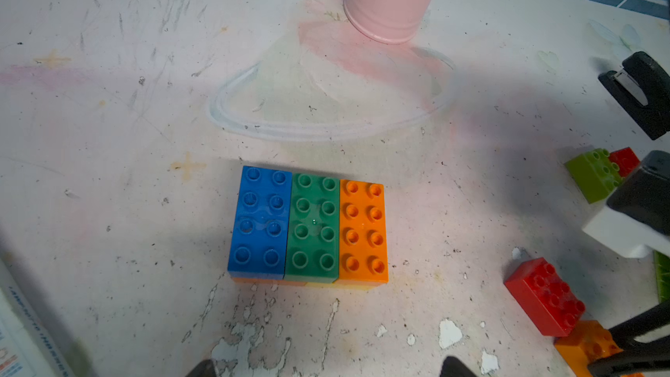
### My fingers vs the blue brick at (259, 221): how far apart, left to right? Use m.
left by 0.042 m

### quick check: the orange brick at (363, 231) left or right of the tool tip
right

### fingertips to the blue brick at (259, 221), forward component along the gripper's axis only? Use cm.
about 7.9 cm

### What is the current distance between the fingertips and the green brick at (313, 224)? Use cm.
about 8.4 cm

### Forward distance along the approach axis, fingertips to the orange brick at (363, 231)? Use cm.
about 8.5 cm

